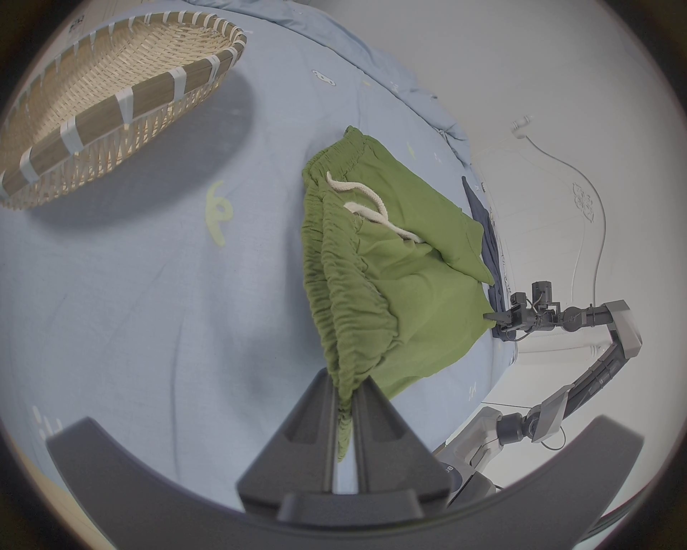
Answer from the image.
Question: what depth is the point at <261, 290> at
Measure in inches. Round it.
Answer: approx. 5 in

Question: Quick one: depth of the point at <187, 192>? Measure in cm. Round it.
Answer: approx. 10 cm

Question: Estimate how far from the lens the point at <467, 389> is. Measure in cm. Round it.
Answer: approx. 30 cm

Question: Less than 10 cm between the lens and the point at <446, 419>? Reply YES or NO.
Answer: NO

